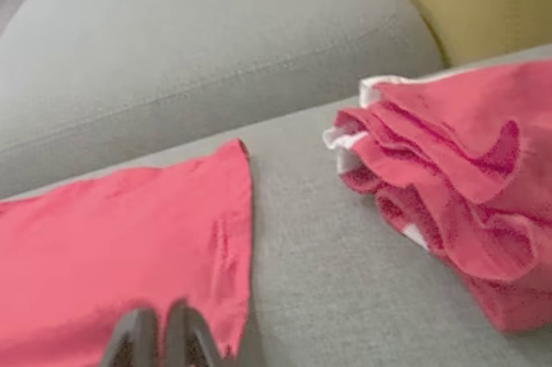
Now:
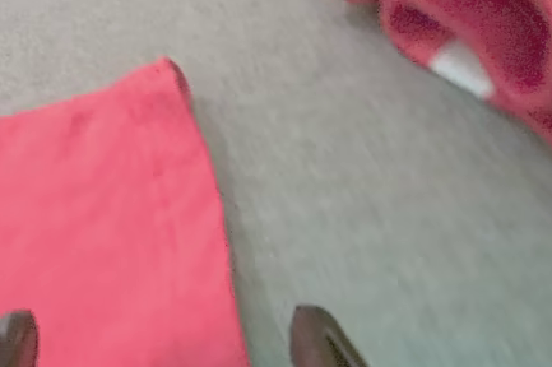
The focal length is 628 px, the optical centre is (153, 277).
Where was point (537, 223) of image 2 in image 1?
[447, 319]
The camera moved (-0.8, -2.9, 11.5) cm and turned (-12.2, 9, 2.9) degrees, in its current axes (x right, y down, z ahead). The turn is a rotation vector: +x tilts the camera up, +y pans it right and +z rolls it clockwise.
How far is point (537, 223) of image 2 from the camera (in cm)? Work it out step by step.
In image 1: (447, 319)
Lens distortion: small
With the camera's turn undone = (447, 319) rotated by (12.2, -9, -2.9) degrees = (335, 174)
Disparity in x = 335 - 537 = -202 px
Pixels from centre = 335 - 153 = 182 px
Depth = (focal length * move right - pixels from centre * move ahead) / disparity = (628 * (-0.8) - 182 * 11.5) / (-202) = (-502.4 - 2093) / (-202) = -2595.4 / (-202) = 12.8 cm
